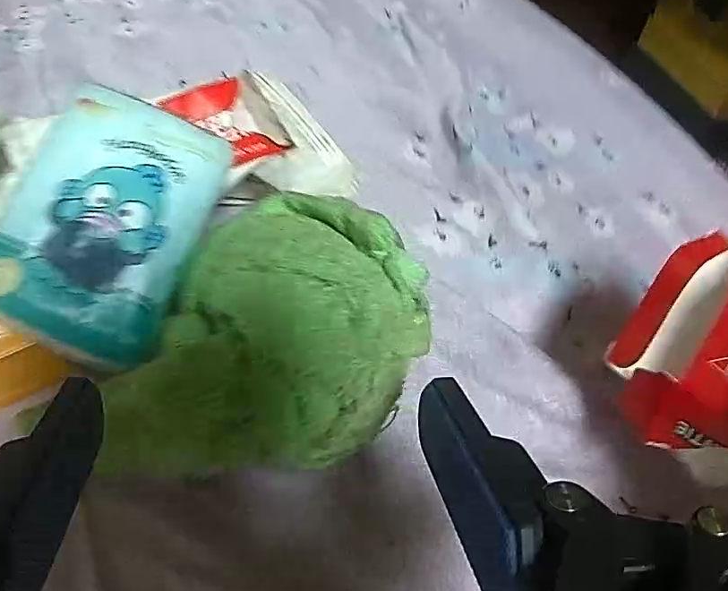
distant one of the red-and-white wrapper seen at (x=231, y=122), the teal tissue pack seen at (x=97, y=229): the red-and-white wrapper
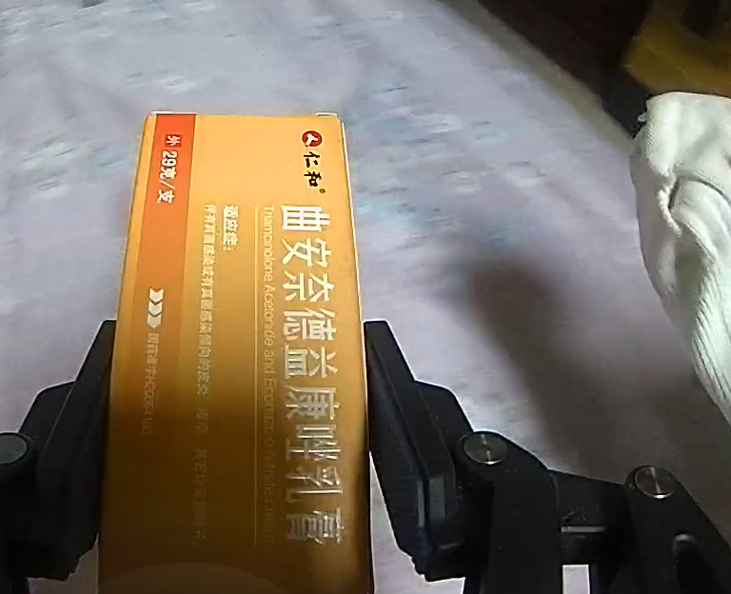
distant one of point (x=422, y=49), point (x=251, y=356): point (x=422, y=49)
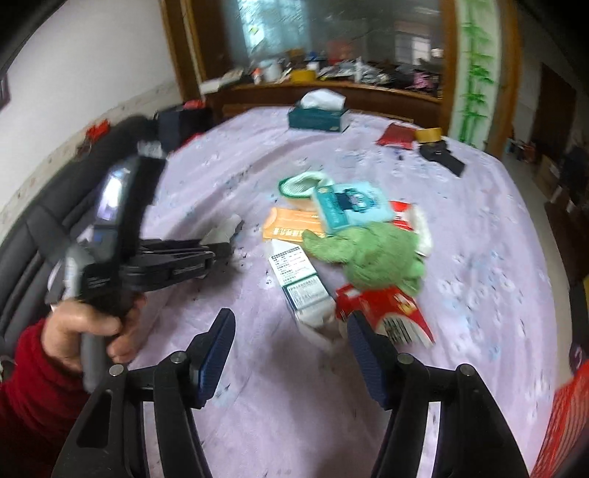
distant one of point (x=290, y=427), point (x=257, y=372): point (x=257, y=372)
